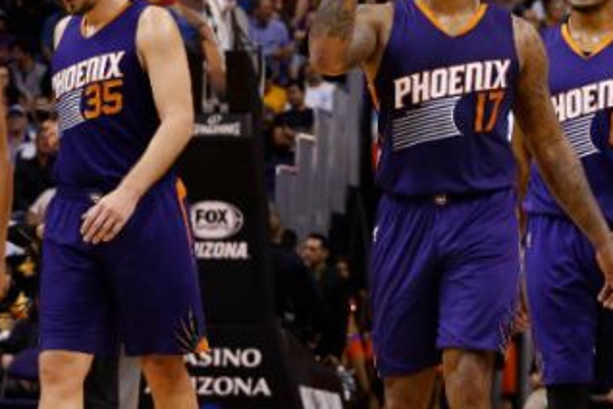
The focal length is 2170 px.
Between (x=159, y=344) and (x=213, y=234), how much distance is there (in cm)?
663

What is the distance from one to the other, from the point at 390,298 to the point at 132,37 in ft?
5.04

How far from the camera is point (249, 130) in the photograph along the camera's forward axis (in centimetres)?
1405

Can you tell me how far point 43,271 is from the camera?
25.3 feet

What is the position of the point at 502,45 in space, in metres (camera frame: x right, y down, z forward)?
(0.61, -0.50, 6.77)

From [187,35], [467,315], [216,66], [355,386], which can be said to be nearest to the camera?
[467,315]

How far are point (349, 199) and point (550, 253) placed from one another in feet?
36.3

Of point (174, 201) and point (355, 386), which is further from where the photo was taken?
point (355, 386)

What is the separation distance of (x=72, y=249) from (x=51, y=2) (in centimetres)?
1524

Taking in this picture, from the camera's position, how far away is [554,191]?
6835mm

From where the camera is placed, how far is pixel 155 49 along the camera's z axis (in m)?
7.64

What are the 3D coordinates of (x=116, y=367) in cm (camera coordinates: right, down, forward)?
(-92, 79, 1051)

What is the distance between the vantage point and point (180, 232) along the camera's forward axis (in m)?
7.69

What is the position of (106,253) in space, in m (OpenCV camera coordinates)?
(-0.69, 0.17, 7.56)

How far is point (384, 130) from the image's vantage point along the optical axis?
687 centimetres

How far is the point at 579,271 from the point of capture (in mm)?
7037

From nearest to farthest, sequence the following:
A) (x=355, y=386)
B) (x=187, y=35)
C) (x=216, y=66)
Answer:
(x=216, y=66)
(x=187, y=35)
(x=355, y=386)

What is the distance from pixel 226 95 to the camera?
13954mm

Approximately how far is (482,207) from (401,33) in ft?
1.97

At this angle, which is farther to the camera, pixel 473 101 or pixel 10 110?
pixel 10 110

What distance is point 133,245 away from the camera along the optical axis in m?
7.55

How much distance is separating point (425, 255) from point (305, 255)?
390 inches

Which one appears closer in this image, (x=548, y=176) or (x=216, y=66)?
(x=548, y=176)
